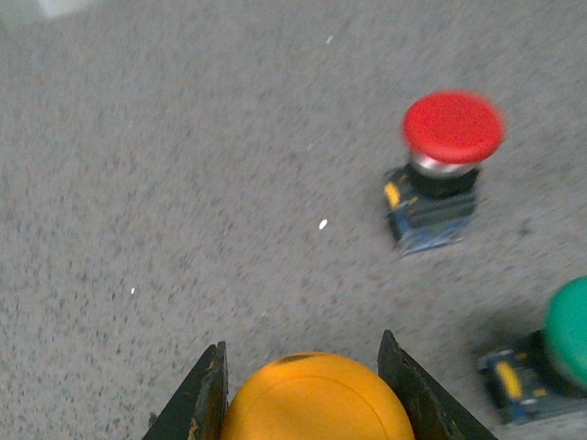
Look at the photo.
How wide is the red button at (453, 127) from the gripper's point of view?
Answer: Approx. 3.7cm.
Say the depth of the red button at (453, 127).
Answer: Approx. 16.9cm.
